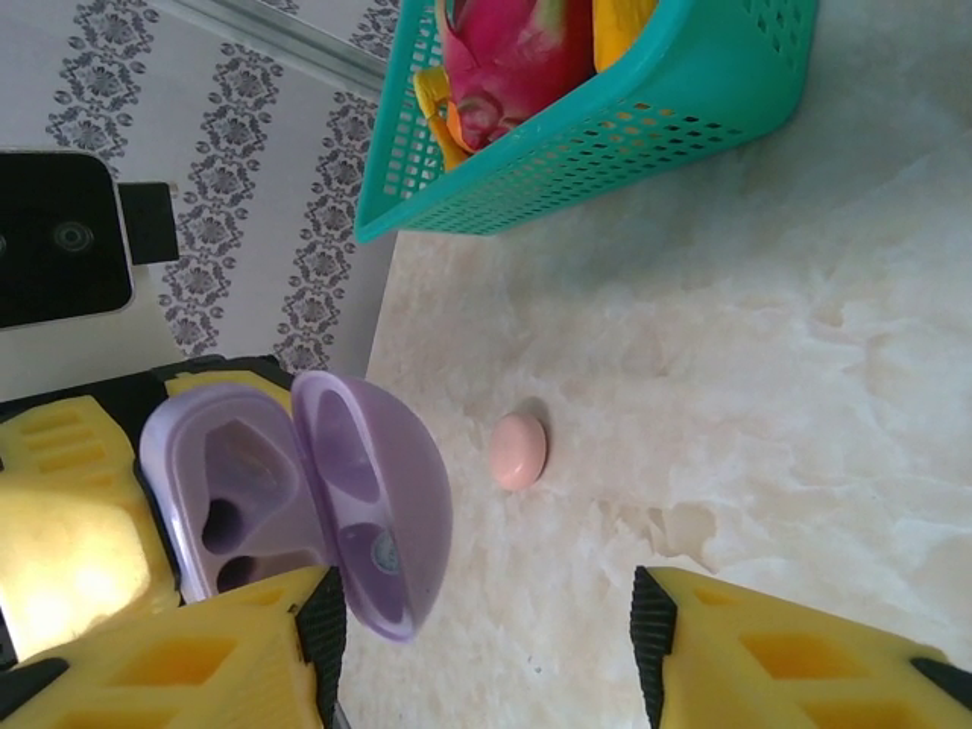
**Suppose you drive the end effector forward by 10 cm. Would you still come up short of the teal basket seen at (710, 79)?**
yes

**Distance from the jaw tips to the pale purple charging case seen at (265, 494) along the approach axis? No need to be exact.**
approximately 1 cm

**how much to move the arm left or right and up or down so it lines up with the teal basket
No need to be exact.**
right: 8 cm and up: 7 cm

**Determine if the pale purple charging case is positioned left of the end effector.**
yes

